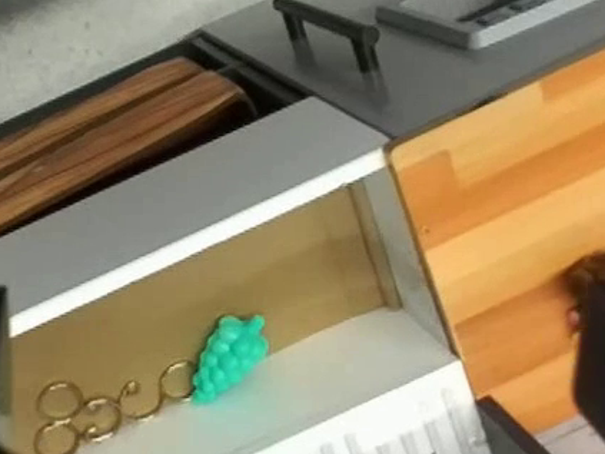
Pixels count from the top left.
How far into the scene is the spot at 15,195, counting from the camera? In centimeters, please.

90.2 centimeters, roughly.

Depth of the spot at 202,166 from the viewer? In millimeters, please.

Estimated at 749 millimeters.

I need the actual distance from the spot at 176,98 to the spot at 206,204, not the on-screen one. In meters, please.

About 0.299 meters.

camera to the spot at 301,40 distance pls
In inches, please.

Maybe 37.4 inches.

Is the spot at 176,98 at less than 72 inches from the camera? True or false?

true

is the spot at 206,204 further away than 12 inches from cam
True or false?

true

